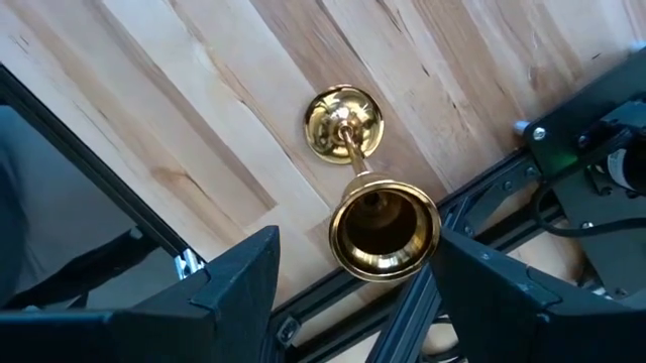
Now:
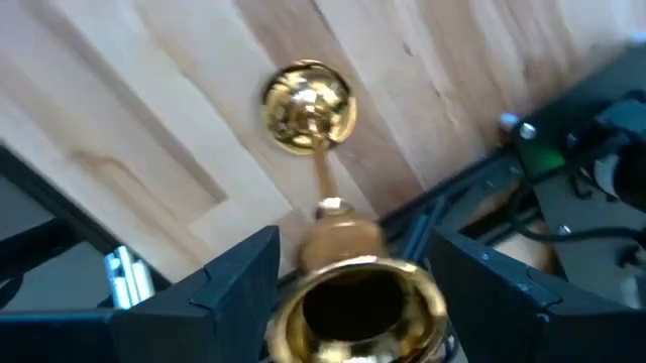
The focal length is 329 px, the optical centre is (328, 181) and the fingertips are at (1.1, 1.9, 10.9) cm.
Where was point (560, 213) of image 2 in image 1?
[582, 209]
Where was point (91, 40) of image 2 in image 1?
[173, 80]
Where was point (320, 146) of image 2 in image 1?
[355, 155]
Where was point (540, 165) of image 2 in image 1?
[555, 165]
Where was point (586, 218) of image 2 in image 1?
[609, 213]
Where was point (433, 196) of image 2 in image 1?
[457, 197]
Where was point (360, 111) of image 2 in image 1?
[387, 125]
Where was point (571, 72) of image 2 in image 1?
[576, 80]
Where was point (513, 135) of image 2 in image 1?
[526, 139]
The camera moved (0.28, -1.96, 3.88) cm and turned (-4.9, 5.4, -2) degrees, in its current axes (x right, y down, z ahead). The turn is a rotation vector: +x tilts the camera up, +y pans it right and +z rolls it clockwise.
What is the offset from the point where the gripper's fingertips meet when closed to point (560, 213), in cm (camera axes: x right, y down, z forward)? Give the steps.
Match in image 1: (582, 209)
Lens distortion: small
With the camera's turn undone = (582, 209) rotated by (4.9, -5.4, 2) degrees = (534, 188)
Disparity in x = 534 − 560 = -26 px
Pixels from centre = 534 − 328 = 206 px
Depth = (focal length × move right − pixels from centre × move ahead) / disparity = (329 × 0.28 − 206 × 3.88) / (-26) = (92.12 − 799.28) / (-26) = -707.16 / (-26) = 27.2 cm
Right of the camera ≈ 19.5 cm
Down from the camera ≈ 2.7 cm
From the fingertips = (right, down, depth) − fingertips = (19.5, 2.7, 27.2) − (1.1, 1.9, 10.9) = (18.4, 0.8, 16.3) cm
Between the fingers? no
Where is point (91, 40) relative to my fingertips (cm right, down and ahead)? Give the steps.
Match in image 1: (173, 80)
Lens distortion: small
With the camera's turn undone = (173, 80) rotated by (4.9, -5.4, 2) degrees = (132, 36)
Disparity in x = 132 − 91 = 41 px
Pixels from centre = 132 − 328 = -196 px
Depth = (focal length × move right − pixels from centre × move ahead) / disparity = (329 × 0.28 − (-196) × 3.88) / 41 = (92.12 − (-760.48)) / 41 = 852.6 / 41 = 20.8 cm
Right of the camera ≈ -15.2 cm
Down from the camera ≈ -9.0 cm
From the fingertips = (right, down, depth) − fingertips = (-15.2, -9.0, 20.8) − (1.1, 1.9, 10.9) = (-16.3, -10.9, 9.9) cm
Between the fingers? no
